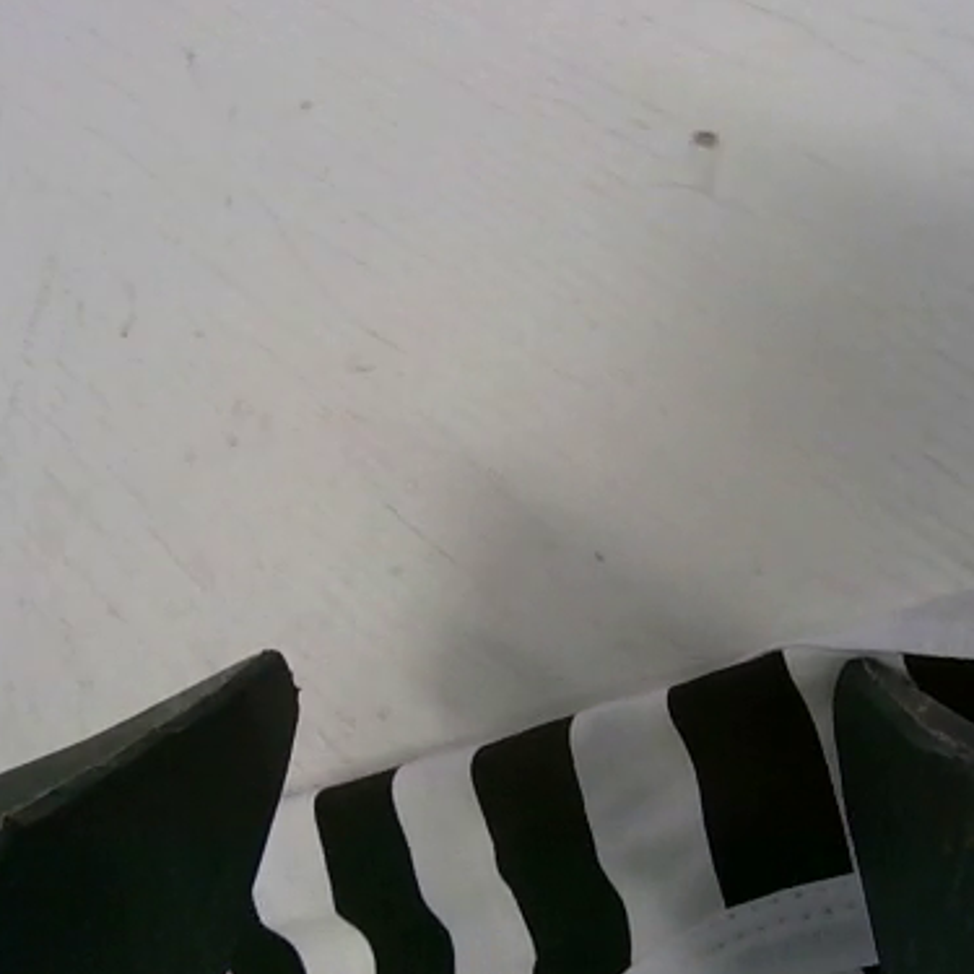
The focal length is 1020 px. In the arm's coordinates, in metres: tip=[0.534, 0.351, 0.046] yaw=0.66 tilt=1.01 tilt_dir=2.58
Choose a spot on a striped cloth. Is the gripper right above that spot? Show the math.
Striped cloth: pixel (557, 951)
Where the gripper would land: (628, 675)
Error right in the image ≈ -0.015 m
Error up in the image ≈ -0.048 m
Image right, in the arm's axes = (cos(yaw), sin(yaw)) = (cos(0.66), sin(0.66)) = (0.790, 0.613)
Image up, in the arm's axes = (-sin(yaw), cos(yaw)) = (-0.613, 0.790)
Move = error right × image right + error up × image up = -0.015 × (0.790, 0.613) + (-0.048) × (-0.613, 0.790) = (0.018, -0.047) m
Target = tip + move = (0.534, 0.351) + (0.018, -0.047) = (0.552, 0.304) m
Distance to move = √(0.018² + (-0.047)²) = 0.050 m
Lined up (within 0.02 m)? 0.050 ≥ 0.02, so no
